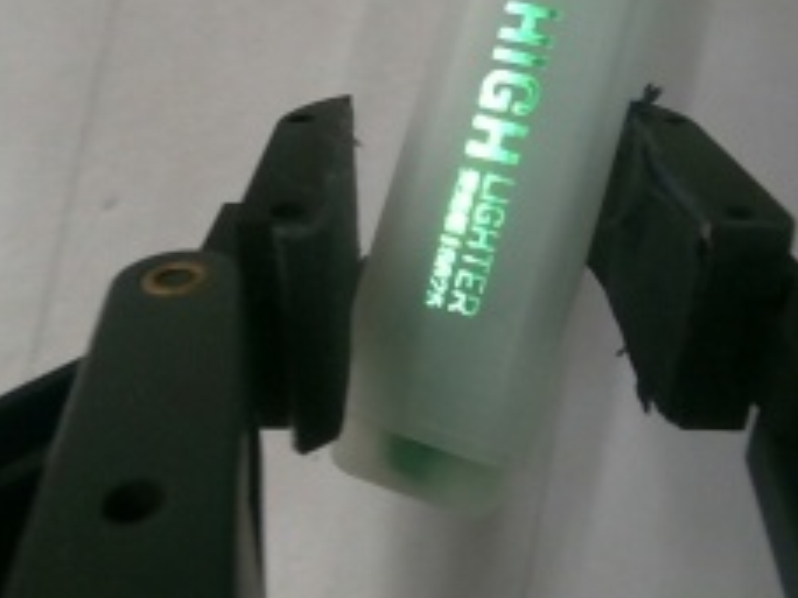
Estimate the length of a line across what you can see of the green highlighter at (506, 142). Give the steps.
Actual span ~ 2.2 cm
Edge pixels: (414, 116), (606, 170)
Span in the image = sqrt((606 - 414)**2 + (170 - 116)**2) = 199 px
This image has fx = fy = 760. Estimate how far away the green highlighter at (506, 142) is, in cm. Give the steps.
Depth = focal length * actual span / span in the image = 760 * 2.2 / 199 = 8.4 cm
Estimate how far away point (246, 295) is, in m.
0.076
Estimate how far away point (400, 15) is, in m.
0.133
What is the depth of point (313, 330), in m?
0.076
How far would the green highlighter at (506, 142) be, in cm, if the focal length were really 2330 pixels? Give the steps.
Depth = focal length * actual span / span in the image = 2330 * 2.2 / 199 = 25.8 cm
